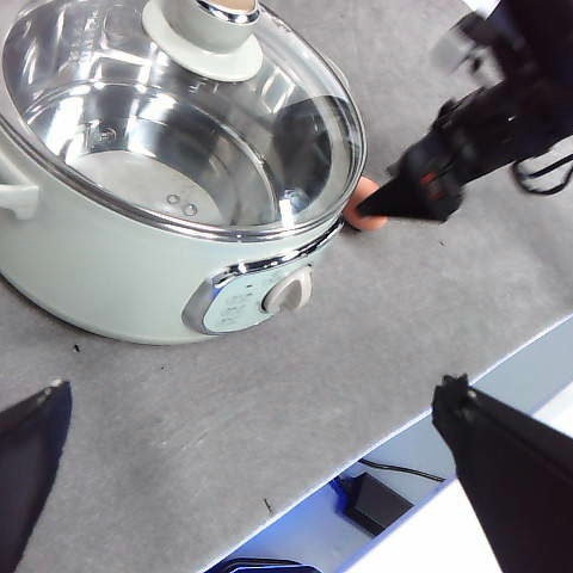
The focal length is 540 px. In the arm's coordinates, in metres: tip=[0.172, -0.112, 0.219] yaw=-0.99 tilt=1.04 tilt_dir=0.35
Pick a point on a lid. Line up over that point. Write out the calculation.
Lid: pixel (165, 114)
Going straight down, the gripper lands at: (110, 562)
Error right in the image ≈ -0.015 m, after correcting for the viewing angle (in raw pixels, the point is right of the landing spot)
Error up in the image ≈ 0.309 m
Image right, in the arm's axes = (cos(yaw), sin(yaw)) = (cos(-0.99), sin(-0.99)) = (0.549, -0.836)
Image up, in the arm's axes = (-sin(yaw), cos(yaw)) = (0.836, 0.549)
Move = error right × image right + error up × image up = -0.015 × (0.549, -0.836) + 0.309 × (0.836, 0.549) = (0.250, 0.182) m
Target = tip + move = (0.172, -0.112) + (0.250, 0.182) = (0.422, 0.070) m
Distance to move = √(0.250² + 0.182²) = 0.309 m
Lined up before the move (within 0.02 m)? 0.309 ≥ 0.02, so no
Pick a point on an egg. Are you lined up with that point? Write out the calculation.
Egg: pixel (368, 222)
Going straight down, the gripper lands at: (110, 562)
Error right in the image ≈ 0.193 m
Error up in the image ≈ 0.298 m
Image right, in the arm's axes = (cos(yaw), sin(yaw)) = (cos(-0.99), sin(-0.99)) = (0.549, -0.836)
Image up, in the arm's axes = (-sin(yaw), cos(yaw)) = (0.836, 0.549)
Move = error right × image right + error up × image up = 0.193 × (0.549, -0.836) + 0.298 × (0.836, 0.549) = (0.355, 0.002) m
Target = tip + move = (0.172, -0.112) + (0.355, 0.002) = (0.527, -0.110) m
Distance to move = √(0.355² + 0.002²) = 0.355 m
Lined up (within 0.02 m)? 0.355 ≥ 0.02, so no
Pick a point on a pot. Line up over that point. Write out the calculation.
Pot: pixel (105, 251)
Going straight down, the gripper lands at: (110, 562)
Error right in the image ≈ -0.039 m
Error up in the image ≈ 0.121 m
Image right, in the arm's axes = (cos(yaw), sin(yaw)) = (cos(-0.99), sin(-0.99)) = (0.549, -0.836)
Image up, in the arm's axes = (-sin(yaw), cos(yaw)) = (0.836, 0.549)
Move = error right × image right + error up × image up = -0.039 × (0.549, -0.836) + 0.121 × (0.836, 0.549) = (0.080, 0.099) m
Target = tip + move = (0.172, -0.112) + (0.080, 0.099) = (0.252, -0.013) m
Distance to move = √(0.080² + 0.099²) = 0.127 m
Lined up before the move (within 0.02 m)? 0.127 ≥ 0.02, so no
